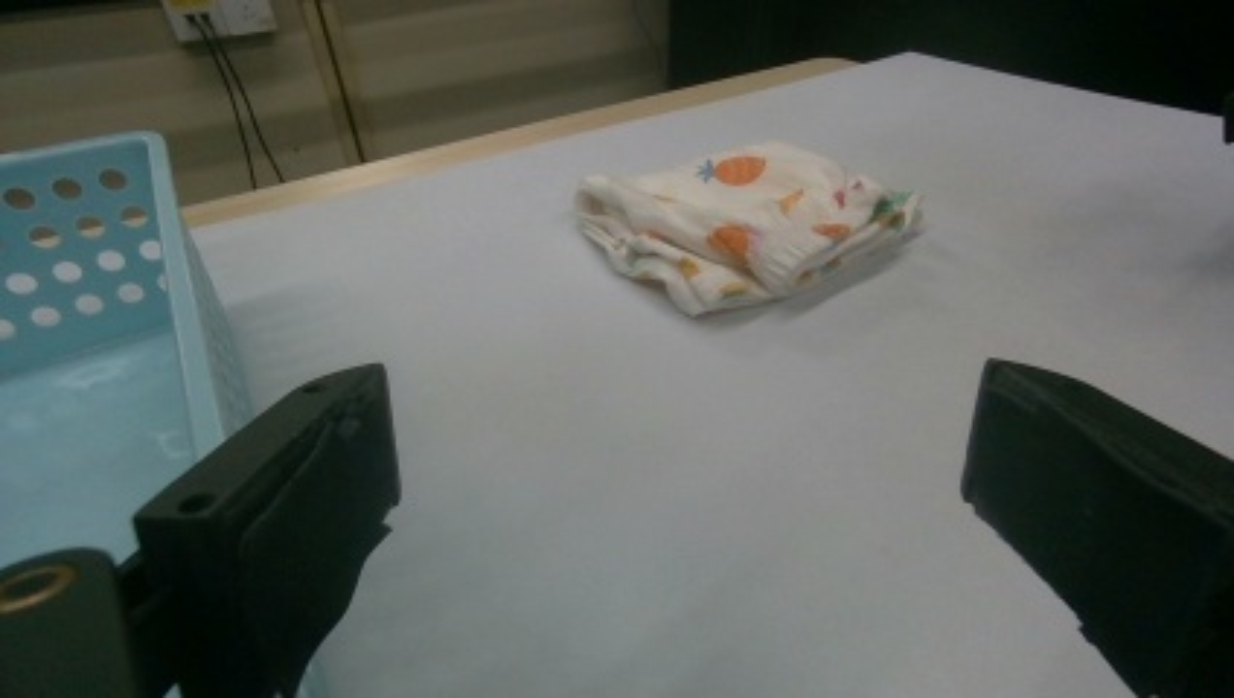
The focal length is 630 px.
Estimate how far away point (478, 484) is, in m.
0.213
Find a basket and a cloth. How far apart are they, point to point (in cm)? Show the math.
Basket: pixel (120, 382), depth ≈ 25.6 cm
Cloth: pixel (737, 225), depth ≈ 28.8 cm
Offset across the image ≈ 26.7 cm
Depth offset = 28.8 - 25.6 = 3.2 cm
Total distance = √(offset across the image² + depth offset²) = √(26.7² + 3.2²) = 26.9 cm
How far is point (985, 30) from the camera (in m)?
1.011
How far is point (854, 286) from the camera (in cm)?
30.1
